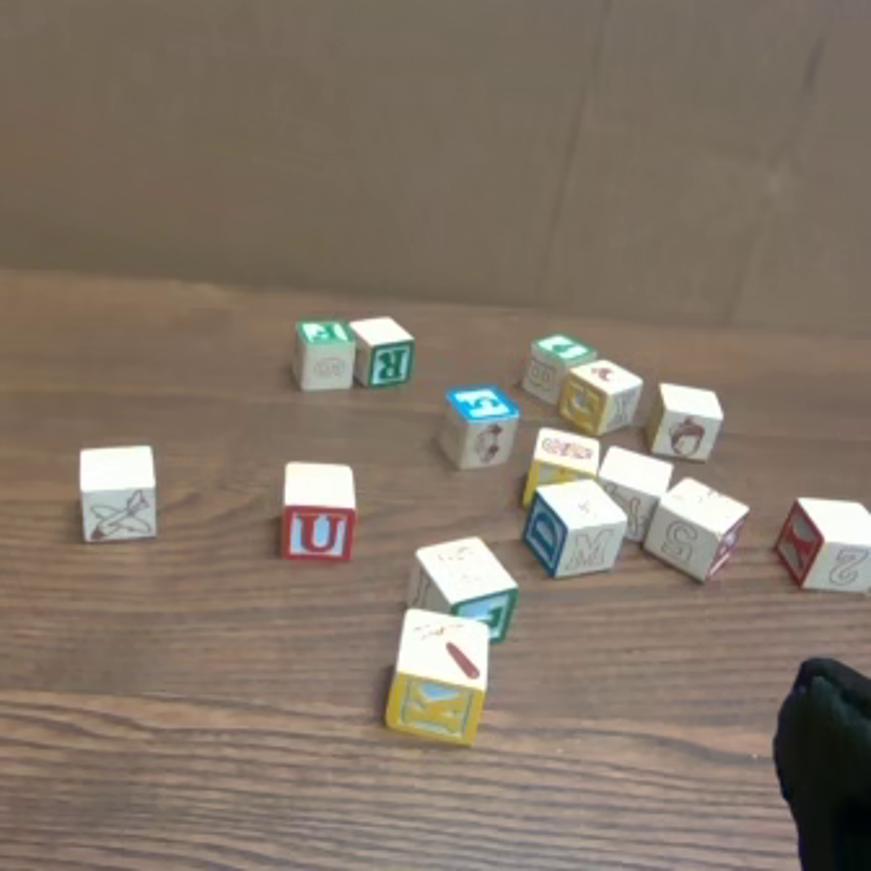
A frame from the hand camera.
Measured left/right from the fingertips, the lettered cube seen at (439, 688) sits 34 millimeters right.
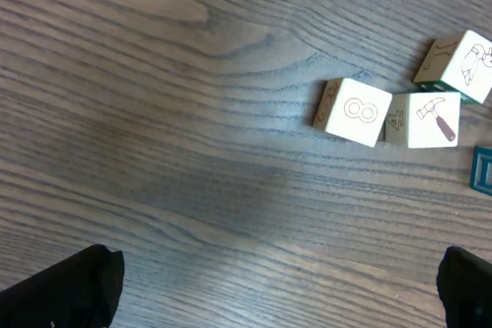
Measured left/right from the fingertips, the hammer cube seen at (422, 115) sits 85 millimeters right.
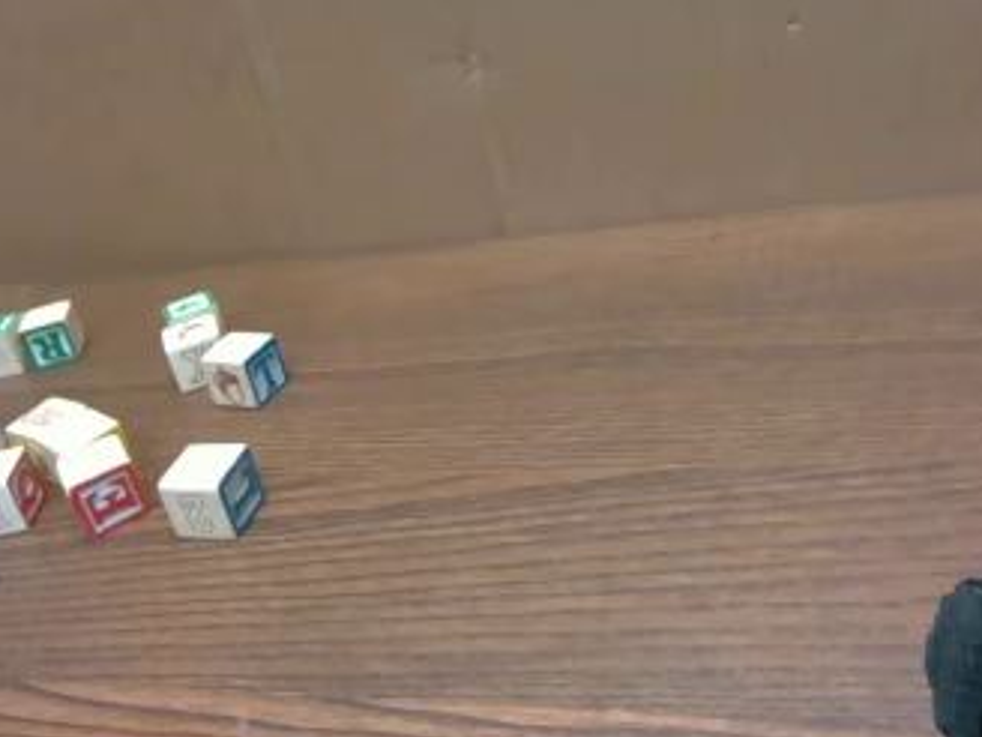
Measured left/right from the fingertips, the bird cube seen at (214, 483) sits 110 millimeters left.
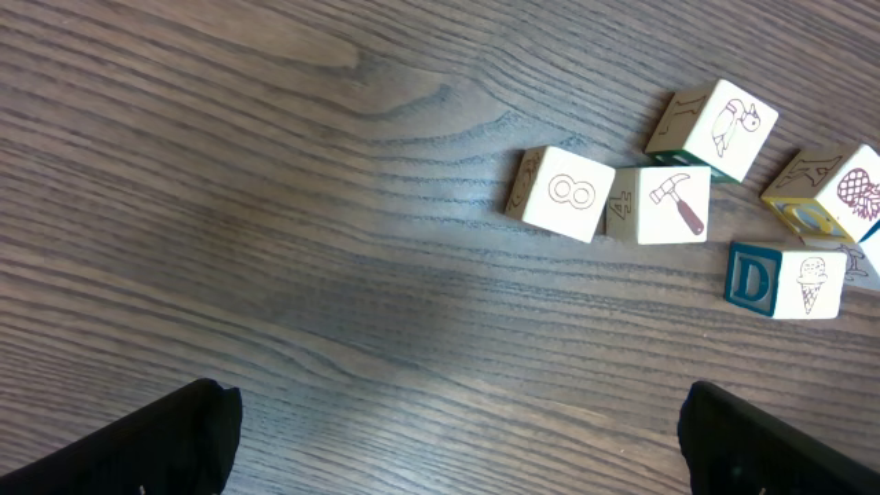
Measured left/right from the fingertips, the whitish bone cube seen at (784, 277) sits 146 millimeters right.
